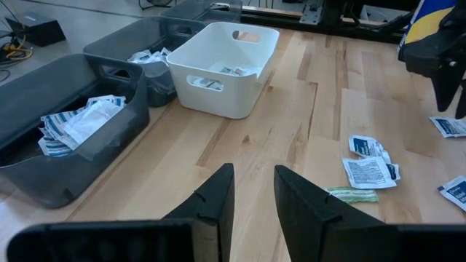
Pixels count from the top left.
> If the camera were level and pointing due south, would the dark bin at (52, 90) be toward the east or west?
East
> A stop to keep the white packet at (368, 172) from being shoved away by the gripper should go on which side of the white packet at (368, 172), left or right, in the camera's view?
Right
